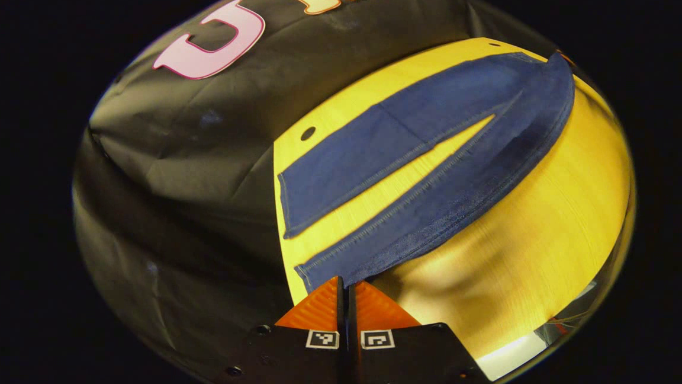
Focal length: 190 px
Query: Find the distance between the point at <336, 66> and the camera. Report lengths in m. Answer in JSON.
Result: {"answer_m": 0.427}
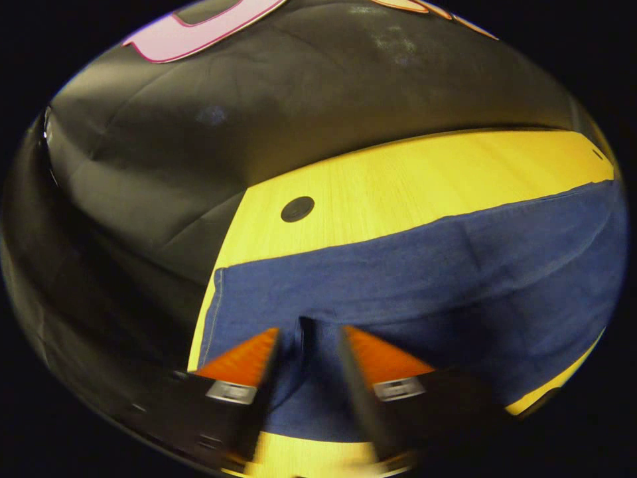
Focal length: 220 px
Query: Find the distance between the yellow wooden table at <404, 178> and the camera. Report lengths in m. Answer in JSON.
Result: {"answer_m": 0.250}
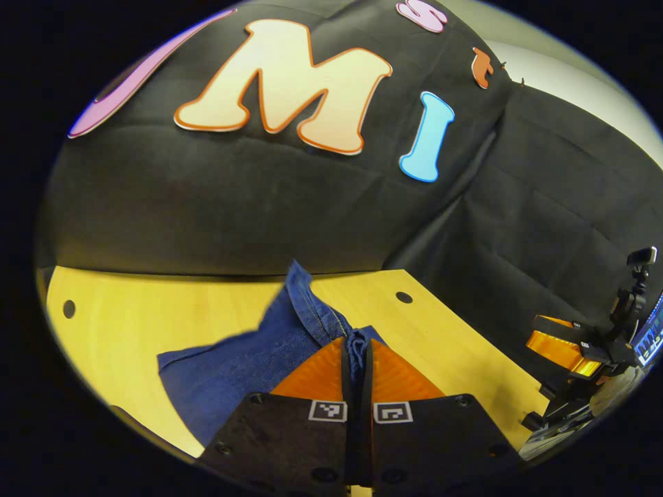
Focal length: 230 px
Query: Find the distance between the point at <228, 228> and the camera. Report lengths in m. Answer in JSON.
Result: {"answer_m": 0.378}
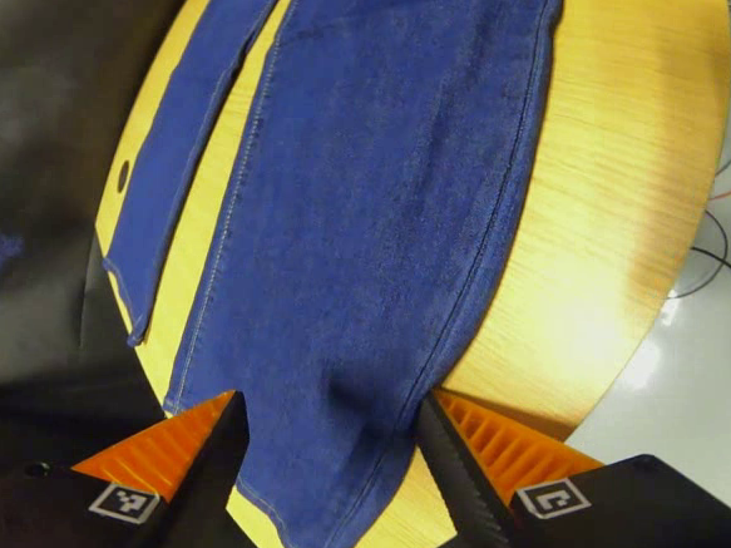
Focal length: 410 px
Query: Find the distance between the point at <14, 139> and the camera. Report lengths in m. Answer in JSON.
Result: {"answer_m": 0.391}
